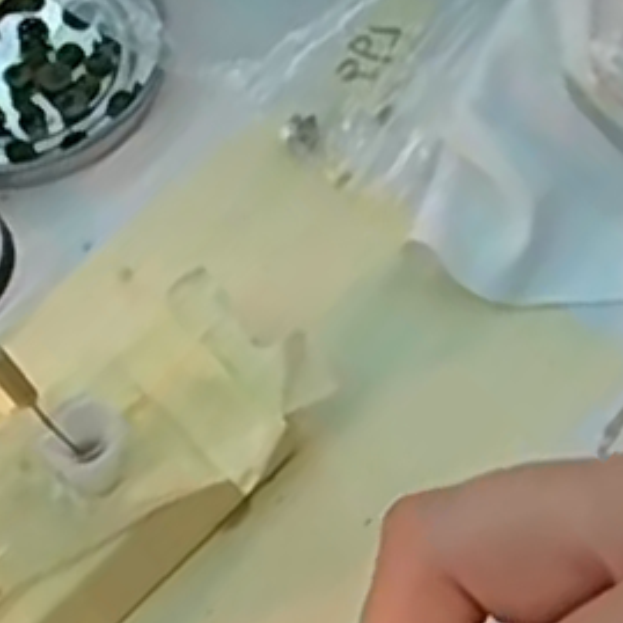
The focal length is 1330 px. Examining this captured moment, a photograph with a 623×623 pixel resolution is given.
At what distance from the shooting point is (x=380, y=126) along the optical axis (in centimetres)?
32.4

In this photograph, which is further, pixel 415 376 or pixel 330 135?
pixel 330 135

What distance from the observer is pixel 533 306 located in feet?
0.981

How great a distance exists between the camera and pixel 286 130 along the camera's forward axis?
1.044 ft

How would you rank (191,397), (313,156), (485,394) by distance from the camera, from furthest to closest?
(313,156)
(485,394)
(191,397)

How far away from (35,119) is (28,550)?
0.129 metres

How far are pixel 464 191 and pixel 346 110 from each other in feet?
0.129

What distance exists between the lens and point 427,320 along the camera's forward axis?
0.297 m

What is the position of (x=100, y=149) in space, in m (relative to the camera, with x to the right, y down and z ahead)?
(-0.051, -0.039, 0.327)

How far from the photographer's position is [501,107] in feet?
1.003

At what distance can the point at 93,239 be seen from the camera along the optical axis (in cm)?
31.9

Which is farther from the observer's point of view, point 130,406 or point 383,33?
point 383,33

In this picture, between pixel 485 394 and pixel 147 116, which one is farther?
pixel 147 116

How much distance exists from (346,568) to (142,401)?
57 millimetres

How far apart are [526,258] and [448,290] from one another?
0.019 metres

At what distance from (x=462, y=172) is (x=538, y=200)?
1.9cm

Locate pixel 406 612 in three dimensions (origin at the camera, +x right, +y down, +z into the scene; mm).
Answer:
(13, 40, 177)

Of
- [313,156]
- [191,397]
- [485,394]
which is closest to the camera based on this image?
[191,397]

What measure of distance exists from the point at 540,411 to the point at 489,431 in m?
0.013

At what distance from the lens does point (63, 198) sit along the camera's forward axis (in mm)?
323

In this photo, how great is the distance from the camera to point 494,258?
0.299 m

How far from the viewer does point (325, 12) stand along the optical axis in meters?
0.329

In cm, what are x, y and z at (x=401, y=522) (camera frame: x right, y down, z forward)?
(1.3, 2.9, 18.3)
